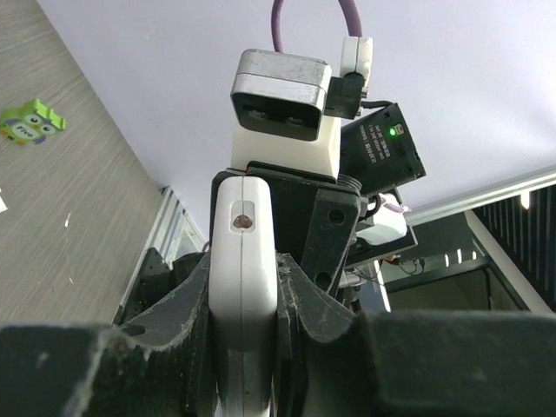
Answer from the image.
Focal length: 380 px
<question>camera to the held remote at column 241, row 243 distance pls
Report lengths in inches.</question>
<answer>3.8 in.</answer>
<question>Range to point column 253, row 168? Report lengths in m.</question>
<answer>Maybe 0.209 m.</answer>
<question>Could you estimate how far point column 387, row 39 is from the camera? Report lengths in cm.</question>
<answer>Roughly 72.7 cm.</answer>
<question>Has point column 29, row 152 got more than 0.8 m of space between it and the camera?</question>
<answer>No</answer>
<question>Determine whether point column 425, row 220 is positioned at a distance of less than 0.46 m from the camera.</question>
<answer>No</answer>
